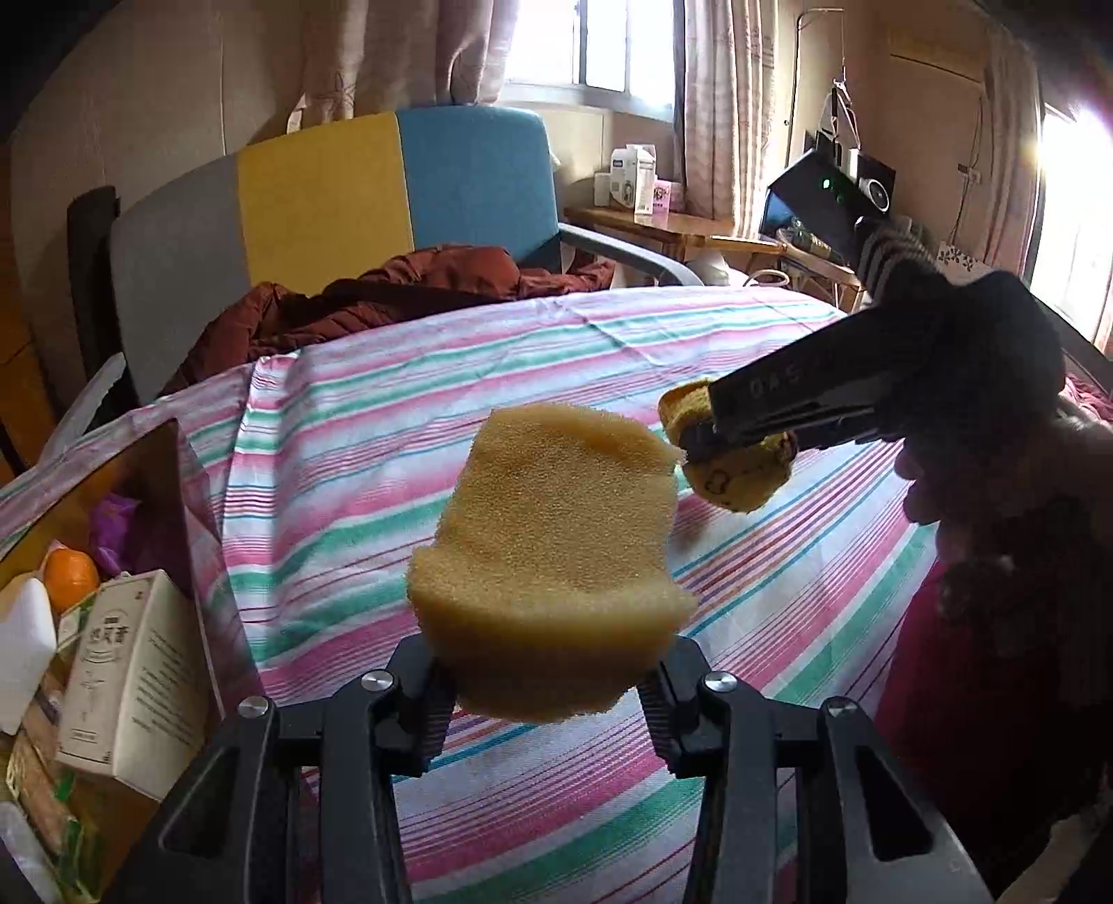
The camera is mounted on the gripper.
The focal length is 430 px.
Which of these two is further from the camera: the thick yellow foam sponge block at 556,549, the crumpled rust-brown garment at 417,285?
the crumpled rust-brown garment
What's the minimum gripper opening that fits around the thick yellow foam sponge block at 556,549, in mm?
54mm
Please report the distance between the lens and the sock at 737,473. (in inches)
7in
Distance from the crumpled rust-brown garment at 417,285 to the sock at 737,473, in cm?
48cm
